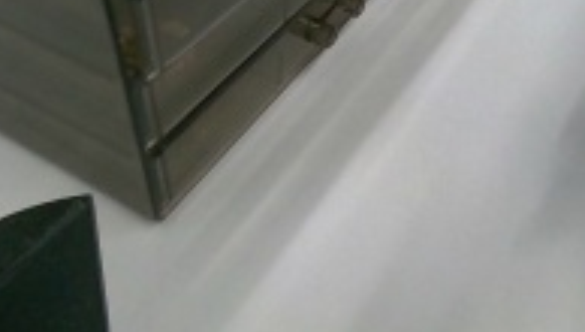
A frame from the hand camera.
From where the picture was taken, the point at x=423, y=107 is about 28.0 cm away.
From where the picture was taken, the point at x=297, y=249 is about 23.6 cm away.
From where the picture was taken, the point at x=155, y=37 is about 17.7 cm away.
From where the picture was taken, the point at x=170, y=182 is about 23.3 cm away.
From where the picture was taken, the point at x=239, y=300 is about 22.3 cm away.
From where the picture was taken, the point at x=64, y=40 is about 18.6 cm away.
